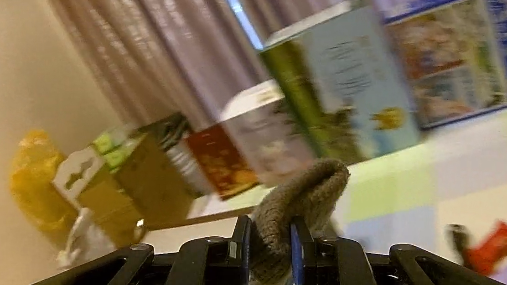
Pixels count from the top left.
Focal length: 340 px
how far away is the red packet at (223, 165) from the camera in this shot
72.0 centimeters.
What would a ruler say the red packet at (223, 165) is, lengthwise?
16.5 centimeters.
